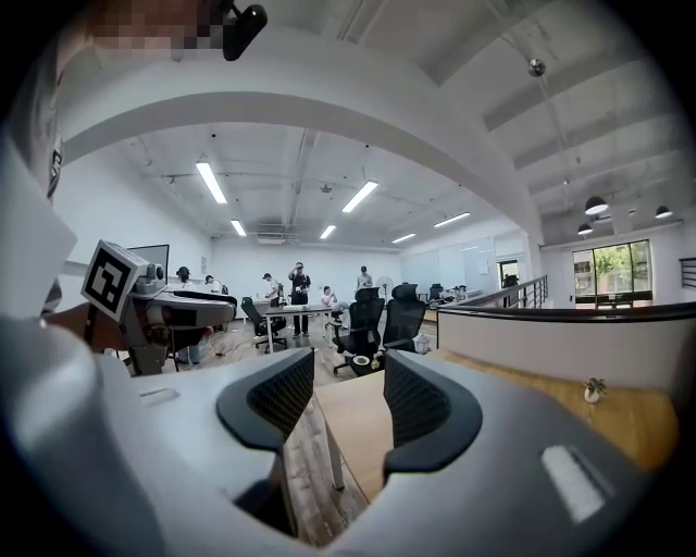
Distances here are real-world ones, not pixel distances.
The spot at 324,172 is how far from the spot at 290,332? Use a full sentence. The distance of the spot at 290,332 from the spot at 324,172 is about 3.97 m.
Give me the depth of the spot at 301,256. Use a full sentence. The distance between the camera and the spot at 301,256 comes out to 5.82 m.
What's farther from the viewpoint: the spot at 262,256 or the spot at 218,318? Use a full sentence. When the spot at 262,256 and the spot at 218,318 are compared by camera distance, the farther is the spot at 262,256.
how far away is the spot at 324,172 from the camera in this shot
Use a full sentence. The range from the camera to the spot at 324,172 is 3.24 m.
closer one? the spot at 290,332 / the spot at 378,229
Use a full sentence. When the spot at 290,332 and the spot at 378,229 are compared by distance to the camera, the closer is the spot at 290,332.
